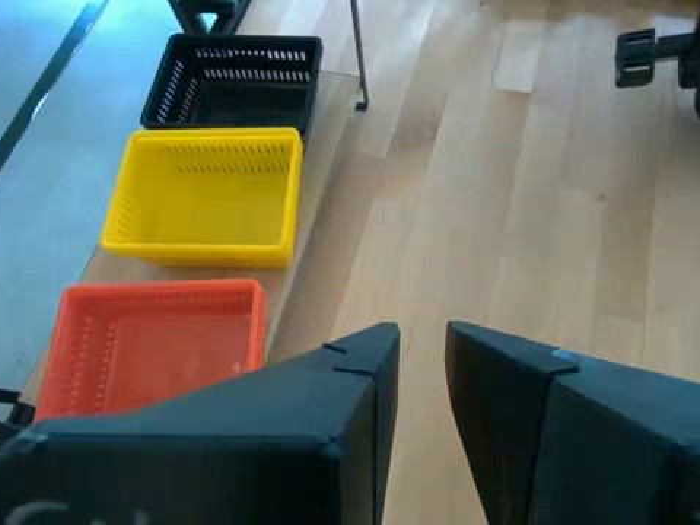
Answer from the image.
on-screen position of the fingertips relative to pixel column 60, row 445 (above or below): above
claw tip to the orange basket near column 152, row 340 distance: 354 mm
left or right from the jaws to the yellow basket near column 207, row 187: left
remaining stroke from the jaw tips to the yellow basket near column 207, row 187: 355 mm
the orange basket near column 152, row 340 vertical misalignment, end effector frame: down 138 mm
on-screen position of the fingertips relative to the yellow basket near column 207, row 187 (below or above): below
